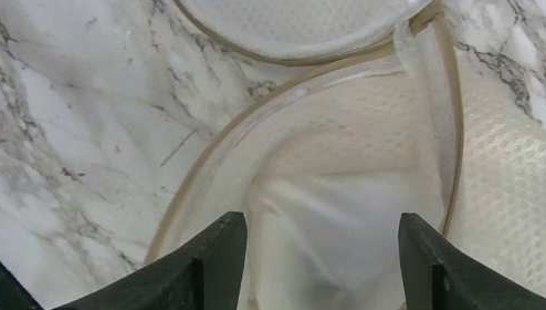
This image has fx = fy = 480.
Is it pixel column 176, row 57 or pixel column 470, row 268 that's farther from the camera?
pixel column 176, row 57
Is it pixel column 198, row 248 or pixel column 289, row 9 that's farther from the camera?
pixel column 289, row 9
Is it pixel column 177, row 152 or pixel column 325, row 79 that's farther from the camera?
pixel column 177, row 152
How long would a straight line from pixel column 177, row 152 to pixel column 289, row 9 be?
about 104 millimeters
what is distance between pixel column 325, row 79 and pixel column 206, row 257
about 101 millimeters
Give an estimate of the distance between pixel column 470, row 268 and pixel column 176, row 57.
about 218 millimeters
